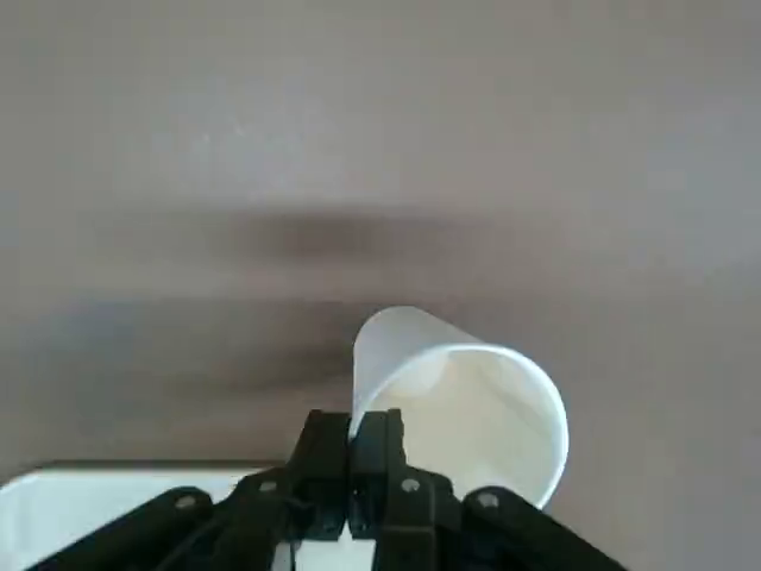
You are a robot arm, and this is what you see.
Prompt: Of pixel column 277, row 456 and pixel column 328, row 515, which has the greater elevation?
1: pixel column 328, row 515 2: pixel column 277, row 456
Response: 1

